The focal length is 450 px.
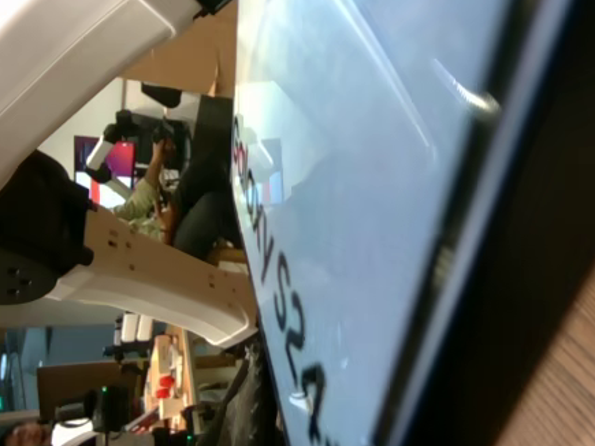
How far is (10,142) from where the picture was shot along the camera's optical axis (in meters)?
0.23

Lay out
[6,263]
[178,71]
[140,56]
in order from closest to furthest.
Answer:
[140,56] → [6,263] → [178,71]

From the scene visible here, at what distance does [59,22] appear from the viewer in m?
0.19

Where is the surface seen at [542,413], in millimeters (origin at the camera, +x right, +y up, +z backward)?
(173, -134, -312)

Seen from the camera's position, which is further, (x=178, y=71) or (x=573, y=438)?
(x=178, y=71)

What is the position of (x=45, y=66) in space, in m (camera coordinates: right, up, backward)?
(-0.117, 0.073, -0.203)

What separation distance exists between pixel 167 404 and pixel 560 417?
1.54 meters

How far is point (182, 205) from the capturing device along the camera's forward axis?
191.4 centimetres

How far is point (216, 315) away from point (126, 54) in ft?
0.84

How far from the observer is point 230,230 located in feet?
5.54

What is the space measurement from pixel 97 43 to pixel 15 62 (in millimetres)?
40

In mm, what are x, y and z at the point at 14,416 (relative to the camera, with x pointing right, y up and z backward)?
(-2183, -1492, -3415)

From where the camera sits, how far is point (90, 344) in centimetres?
378.9

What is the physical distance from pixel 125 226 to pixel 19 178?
81 mm

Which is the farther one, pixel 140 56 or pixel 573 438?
pixel 573 438

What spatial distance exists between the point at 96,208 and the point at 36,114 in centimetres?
11.3

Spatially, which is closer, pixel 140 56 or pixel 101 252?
pixel 140 56

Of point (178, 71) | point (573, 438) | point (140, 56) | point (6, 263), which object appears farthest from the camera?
point (178, 71)

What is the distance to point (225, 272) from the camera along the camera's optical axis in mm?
418

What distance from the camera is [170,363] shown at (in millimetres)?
1750

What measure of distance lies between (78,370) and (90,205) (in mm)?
3387

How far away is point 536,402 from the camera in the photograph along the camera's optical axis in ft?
1.04

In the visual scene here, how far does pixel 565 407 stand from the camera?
11.71 inches
